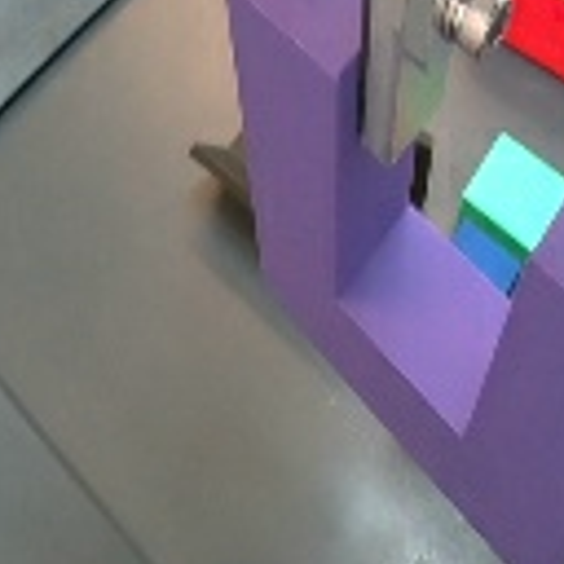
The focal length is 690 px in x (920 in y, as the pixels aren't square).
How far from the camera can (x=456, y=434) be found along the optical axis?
167 millimetres

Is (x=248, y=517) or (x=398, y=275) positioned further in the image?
(x=248, y=517)

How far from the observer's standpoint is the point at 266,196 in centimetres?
17.5

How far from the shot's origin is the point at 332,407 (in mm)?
392

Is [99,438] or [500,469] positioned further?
[99,438]

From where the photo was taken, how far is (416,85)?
0.414 feet

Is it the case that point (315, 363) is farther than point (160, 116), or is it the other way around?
point (160, 116)

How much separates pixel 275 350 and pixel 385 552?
0.104m

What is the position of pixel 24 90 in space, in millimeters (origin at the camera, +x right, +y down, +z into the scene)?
(-188, -105, 496)

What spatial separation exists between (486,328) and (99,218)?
325 millimetres

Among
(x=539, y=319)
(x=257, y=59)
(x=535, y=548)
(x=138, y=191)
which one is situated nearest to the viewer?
(x=539, y=319)

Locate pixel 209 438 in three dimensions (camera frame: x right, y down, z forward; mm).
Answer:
(-40, 64, 390)

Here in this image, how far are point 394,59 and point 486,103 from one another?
372 millimetres

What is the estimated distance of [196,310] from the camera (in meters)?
0.420

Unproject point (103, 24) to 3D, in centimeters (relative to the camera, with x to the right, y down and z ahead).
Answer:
(-13.6, -14.7, 51.4)

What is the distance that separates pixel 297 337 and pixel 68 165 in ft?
0.606

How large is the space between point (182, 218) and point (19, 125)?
138 mm

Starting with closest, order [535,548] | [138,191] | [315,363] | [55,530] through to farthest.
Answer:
[535,548] < [55,530] < [315,363] < [138,191]

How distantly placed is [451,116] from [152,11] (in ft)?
0.765

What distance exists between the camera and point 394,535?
364 mm

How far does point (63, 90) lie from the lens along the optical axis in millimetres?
493

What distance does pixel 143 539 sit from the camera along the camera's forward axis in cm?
37.2

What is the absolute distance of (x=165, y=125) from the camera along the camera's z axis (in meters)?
0.474
